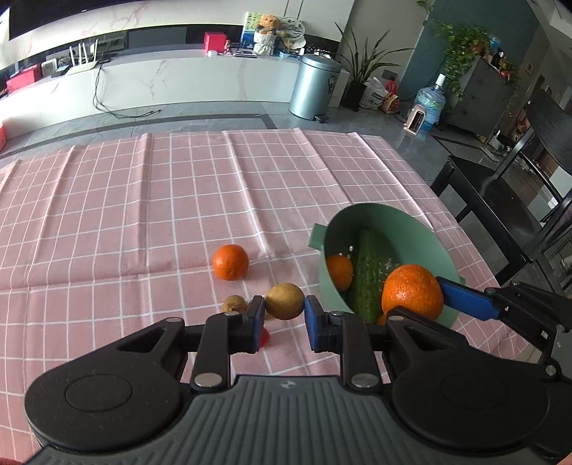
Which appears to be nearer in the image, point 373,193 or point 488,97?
point 373,193

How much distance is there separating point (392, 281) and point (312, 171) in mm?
376

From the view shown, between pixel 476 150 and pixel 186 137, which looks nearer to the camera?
pixel 186 137

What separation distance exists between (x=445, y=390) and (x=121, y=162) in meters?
0.525

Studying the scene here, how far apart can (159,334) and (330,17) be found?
2129 millimetres

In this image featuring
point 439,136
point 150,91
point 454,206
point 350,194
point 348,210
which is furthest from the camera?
point 439,136

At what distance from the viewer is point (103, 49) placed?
3.394 feet

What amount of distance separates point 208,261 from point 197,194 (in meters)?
0.129

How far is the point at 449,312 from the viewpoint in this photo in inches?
10.62

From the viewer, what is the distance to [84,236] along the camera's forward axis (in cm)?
29.9

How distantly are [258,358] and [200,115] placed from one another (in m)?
1.438

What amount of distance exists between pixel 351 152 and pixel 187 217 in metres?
0.406

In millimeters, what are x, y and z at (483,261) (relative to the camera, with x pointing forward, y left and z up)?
(465, -427, -49)

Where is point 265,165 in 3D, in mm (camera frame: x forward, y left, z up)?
(479, 41, 135)

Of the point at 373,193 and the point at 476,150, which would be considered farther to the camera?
the point at 476,150

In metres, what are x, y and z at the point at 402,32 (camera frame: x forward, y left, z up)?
(1.603, -0.977, 1.758)

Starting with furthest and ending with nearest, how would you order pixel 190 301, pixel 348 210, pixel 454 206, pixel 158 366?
pixel 454 206, pixel 348 210, pixel 190 301, pixel 158 366

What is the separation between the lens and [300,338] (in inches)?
11.45

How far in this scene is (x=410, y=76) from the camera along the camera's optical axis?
6.612 ft

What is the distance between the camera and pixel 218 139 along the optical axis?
0.505 metres

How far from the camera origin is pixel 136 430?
0.123ft

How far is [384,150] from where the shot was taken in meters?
0.647

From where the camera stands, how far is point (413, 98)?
2246 millimetres
